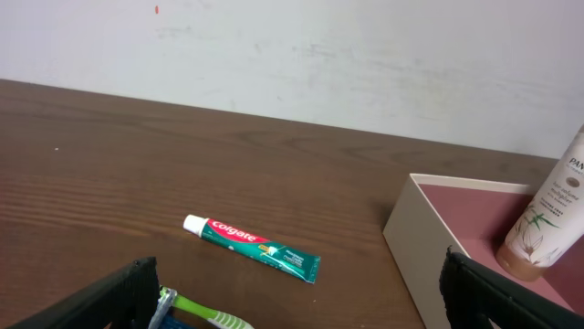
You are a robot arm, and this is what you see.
Query: hmm, the green toothbrush @ (185, 304)... left of my hand or right?
A. left
B. right
Result: A
Query: What distance along the pointing axis separates the jaws from the bottle @ (546, 231)?
A. 17 centimetres
B. 2 centimetres
C. 9 centimetres
D. 4 centimetres
Result: A
Query: 7 centimetres forward along the gripper axis — would that still leave it short of the tube @ (270, 252)?
A. Yes
B. No
Result: A
Query: Looking down the gripper's axis, how far ahead of the tips is the green toothbrush @ (185, 304)?
A. 3 centimetres
B. 2 centimetres
C. 6 centimetres
D. 10 centimetres
Result: D
Query: For alignment with the tube @ (270, 252), what lateral step should the arm take?
A. left: 2 centimetres
B. right: 2 centimetres
Result: A
Query: right of the claw: the bottle @ (546, 231)?
A. Yes
B. No
Result: A
